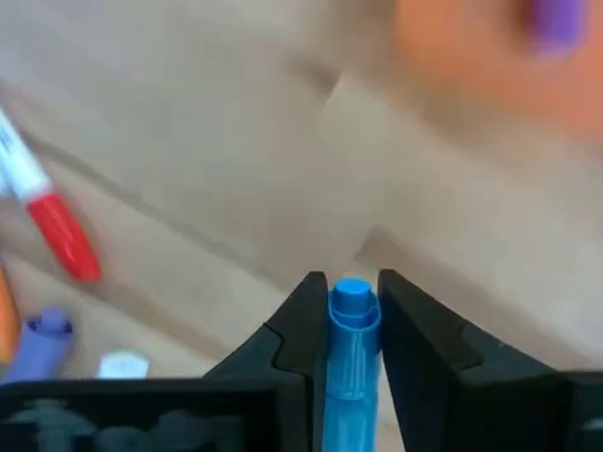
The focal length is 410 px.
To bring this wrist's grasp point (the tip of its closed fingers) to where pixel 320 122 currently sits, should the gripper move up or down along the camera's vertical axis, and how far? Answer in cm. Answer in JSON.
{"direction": "up", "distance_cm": 6.1}

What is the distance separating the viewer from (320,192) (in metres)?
0.176

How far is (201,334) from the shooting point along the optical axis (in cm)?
18.4

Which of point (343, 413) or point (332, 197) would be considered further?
point (332, 197)

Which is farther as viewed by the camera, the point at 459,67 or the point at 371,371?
the point at 459,67

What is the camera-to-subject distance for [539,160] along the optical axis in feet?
0.574

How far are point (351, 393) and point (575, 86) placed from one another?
6.47 inches

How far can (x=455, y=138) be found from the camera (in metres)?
0.173

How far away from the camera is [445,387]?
6.3 centimetres

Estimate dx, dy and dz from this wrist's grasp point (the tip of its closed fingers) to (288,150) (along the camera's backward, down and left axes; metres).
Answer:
(-0.064, -0.050, 0.021)

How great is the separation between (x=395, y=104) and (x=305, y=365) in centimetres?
13.7

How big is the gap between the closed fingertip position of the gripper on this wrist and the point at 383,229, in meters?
0.075

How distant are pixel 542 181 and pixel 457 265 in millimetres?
53

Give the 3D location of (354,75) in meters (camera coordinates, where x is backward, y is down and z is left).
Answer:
(-0.169, -0.063, -0.022)

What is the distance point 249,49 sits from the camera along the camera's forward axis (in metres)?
0.167

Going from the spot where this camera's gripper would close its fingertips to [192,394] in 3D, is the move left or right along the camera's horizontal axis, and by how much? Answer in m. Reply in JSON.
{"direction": "left", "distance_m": 0.024}

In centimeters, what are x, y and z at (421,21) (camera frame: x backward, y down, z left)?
(-16.4, -8.4, -4.9)

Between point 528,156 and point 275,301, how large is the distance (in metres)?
0.129

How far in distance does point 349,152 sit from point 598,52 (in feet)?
0.378

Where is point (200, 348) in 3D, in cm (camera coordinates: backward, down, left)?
(-18.5, 5.5, 4.5)

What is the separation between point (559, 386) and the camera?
3.8 centimetres

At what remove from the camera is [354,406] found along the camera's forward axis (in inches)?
3.71

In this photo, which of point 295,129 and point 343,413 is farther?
point 295,129

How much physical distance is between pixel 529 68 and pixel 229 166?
13.4 cm

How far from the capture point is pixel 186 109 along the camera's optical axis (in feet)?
0.558
